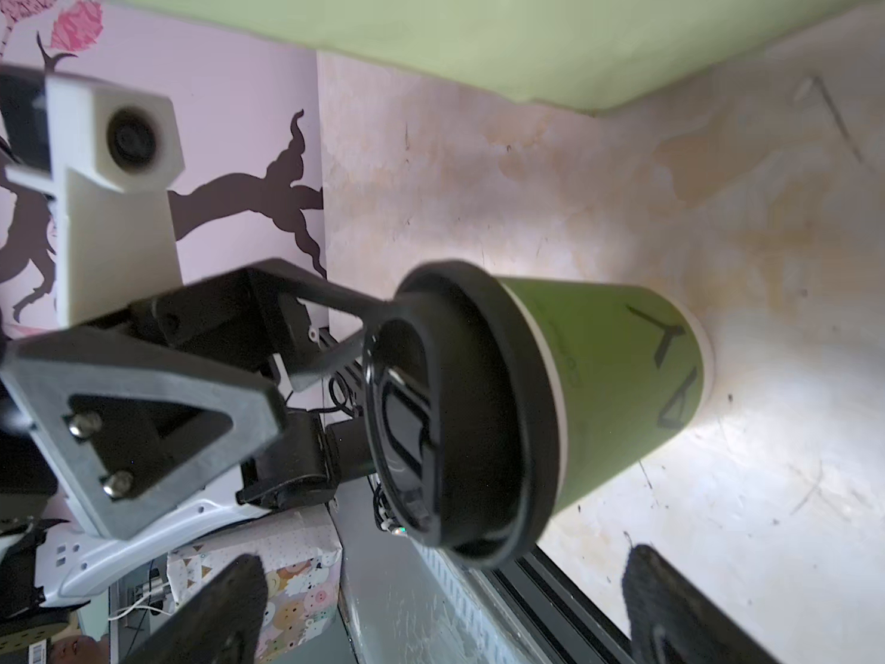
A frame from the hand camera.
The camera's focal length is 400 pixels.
Does the gripper's pointing line miss the black lid at 457,394 by more than 2 centimeters?
[A] Yes [B] No
A
Should the gripper move to the right or to the left in order to pull away from the black-lidded small green paper cup at 532,382?
[A] right [B] left
B
